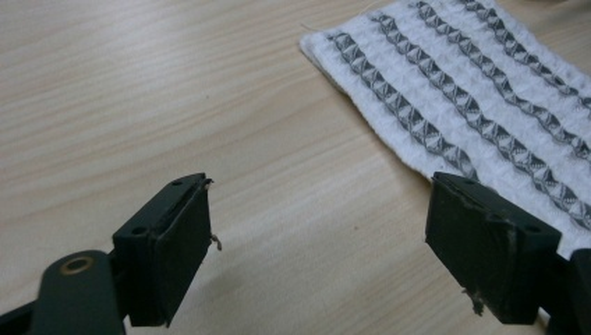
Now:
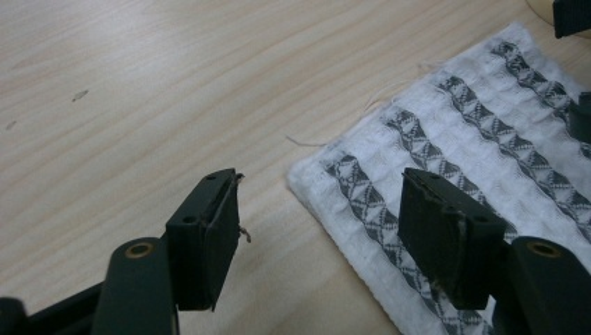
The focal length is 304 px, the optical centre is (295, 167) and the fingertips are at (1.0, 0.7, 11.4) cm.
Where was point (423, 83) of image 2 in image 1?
[399, 3]
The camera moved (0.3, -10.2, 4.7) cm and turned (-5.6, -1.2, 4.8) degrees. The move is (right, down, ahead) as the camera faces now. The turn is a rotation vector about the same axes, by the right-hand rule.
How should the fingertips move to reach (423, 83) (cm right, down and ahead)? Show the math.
Match in image 1: (399, 3)
Lens distortion: small
Without the rotation = (399, 3) rotated by (5.6, 1.2, -4.8) degrees = (397, -48)
Disparity in y = -48 - 83 = -131 px
Pixels from centre = -48 - 167 = -215 px
Depth = (focal length * move down - pixels from centre * move ahead) / disparity = (304 * (-10.2) - (-215) * 4.7) / (-131) = (-3100.8 - (-1010.5)) / (-131) = -2090.3 / (-131) = 16.0 cm
Right of the camera = (x - centre x) * depth / focal length = (423 - 295) * 16.0 / 304 = 6.7 cm
Down from the camera = (y - centre y) * depth / focal length = (83 - 167) * 16.0 / 304 = -4.4 cm
From the fingertips = (right, down, depth) - fingertips = (6.7, -4.4, 16.0) - (1.0, 0.7, 11.4) = (5.7, -5.1, 4.6) cm
If I closed now, would that point be between the fingertips? no
